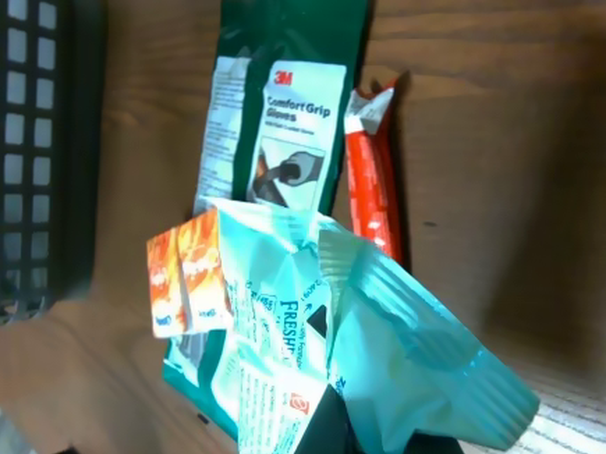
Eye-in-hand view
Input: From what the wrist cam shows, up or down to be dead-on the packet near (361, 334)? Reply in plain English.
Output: Camera frame says up.
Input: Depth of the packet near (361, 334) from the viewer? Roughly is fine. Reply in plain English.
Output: About 0.09 m from the camera.
